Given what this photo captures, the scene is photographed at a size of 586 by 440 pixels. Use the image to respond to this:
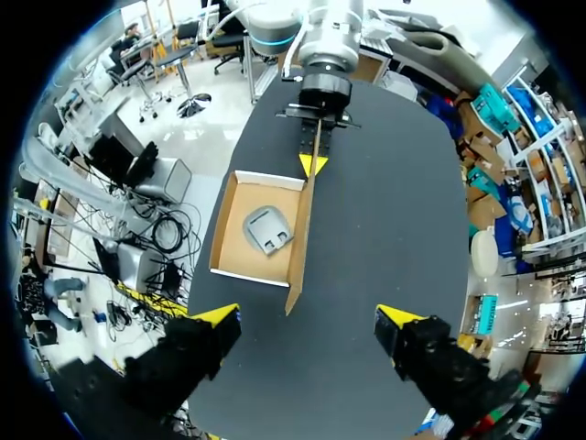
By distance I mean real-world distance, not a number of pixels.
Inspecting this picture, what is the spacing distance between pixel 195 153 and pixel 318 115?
137.4 cm

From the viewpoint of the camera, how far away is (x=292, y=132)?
42.7 cm

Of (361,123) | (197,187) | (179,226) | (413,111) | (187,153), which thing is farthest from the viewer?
(187,153)

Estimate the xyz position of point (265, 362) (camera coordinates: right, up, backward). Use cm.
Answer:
(-8.0, -25.3, -31.3)

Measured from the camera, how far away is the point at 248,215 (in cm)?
36.8

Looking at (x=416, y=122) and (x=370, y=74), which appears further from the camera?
(x=370, y=74)

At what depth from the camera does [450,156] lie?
493 mm

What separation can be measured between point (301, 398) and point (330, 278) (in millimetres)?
279

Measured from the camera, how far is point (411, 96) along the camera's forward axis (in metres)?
1.204

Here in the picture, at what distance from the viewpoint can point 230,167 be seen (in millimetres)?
392

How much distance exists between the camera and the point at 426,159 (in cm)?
46.7

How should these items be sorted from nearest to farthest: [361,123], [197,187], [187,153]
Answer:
[361,123] → [197,187] → [187,153]

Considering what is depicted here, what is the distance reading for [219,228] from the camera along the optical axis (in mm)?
329

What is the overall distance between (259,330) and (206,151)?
138.1cm

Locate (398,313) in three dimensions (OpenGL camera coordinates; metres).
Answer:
(0.050, -0.043, -0.089)

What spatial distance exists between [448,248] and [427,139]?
1.193 feet

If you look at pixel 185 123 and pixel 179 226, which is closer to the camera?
pixel 179 226

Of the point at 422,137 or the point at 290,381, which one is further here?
the point at 422,137

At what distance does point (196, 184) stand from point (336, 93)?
1.125m

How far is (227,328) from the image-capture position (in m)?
0.092

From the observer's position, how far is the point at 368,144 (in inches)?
17.56

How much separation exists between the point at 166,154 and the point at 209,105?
614 mm

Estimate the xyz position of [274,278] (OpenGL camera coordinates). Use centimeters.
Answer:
(-5.9, -8.2, -35.0)
